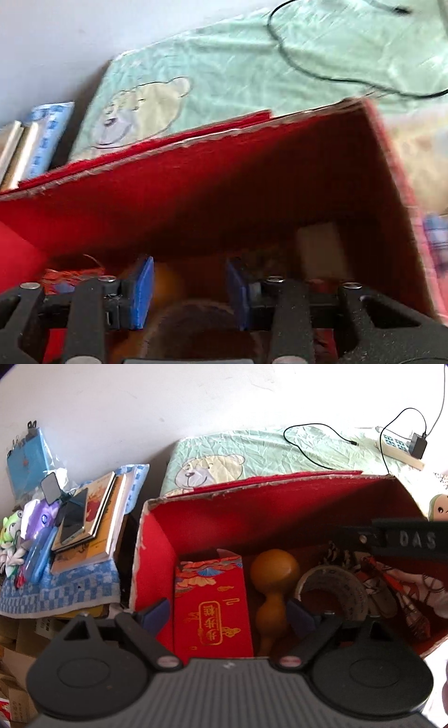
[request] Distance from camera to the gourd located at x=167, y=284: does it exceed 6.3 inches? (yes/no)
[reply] yes
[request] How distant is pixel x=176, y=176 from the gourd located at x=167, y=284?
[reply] about 3.1 inches
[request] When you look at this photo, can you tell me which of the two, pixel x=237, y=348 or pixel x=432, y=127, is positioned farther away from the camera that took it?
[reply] pixel x=432, y=127
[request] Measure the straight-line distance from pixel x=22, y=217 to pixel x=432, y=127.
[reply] about 14.6 inches
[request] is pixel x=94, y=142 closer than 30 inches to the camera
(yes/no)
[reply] yes
